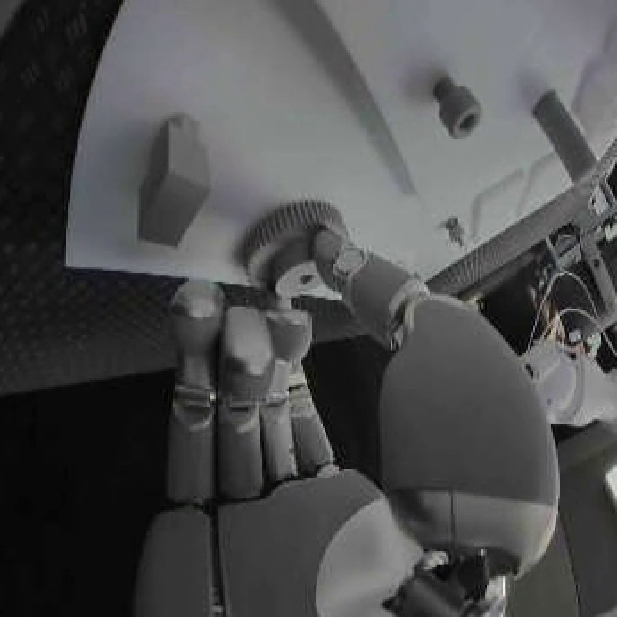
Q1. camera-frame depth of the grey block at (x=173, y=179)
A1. 4.9 cm

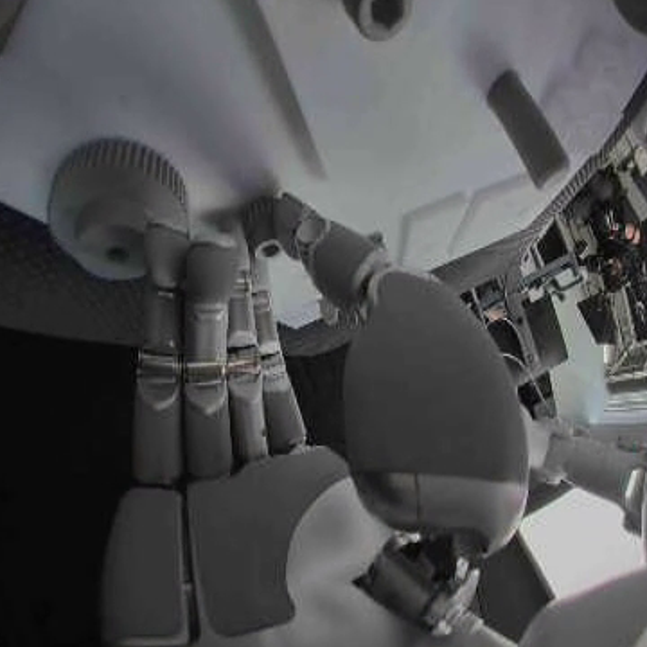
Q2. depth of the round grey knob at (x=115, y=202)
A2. 5.6 cm

